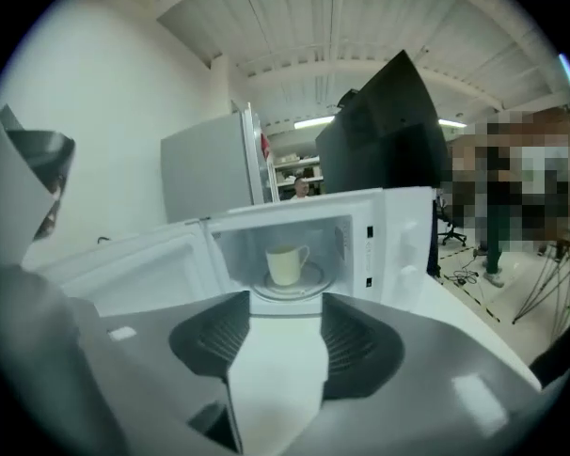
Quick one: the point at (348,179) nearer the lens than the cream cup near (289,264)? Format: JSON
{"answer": false}
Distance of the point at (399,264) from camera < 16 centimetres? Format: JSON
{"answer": false}
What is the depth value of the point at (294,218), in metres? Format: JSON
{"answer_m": 0.257}
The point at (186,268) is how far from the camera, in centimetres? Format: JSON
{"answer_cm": 23.4}
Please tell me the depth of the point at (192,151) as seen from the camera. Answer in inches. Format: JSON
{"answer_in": 23.3}
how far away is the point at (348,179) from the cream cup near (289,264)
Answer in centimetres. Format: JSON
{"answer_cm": 107.3}
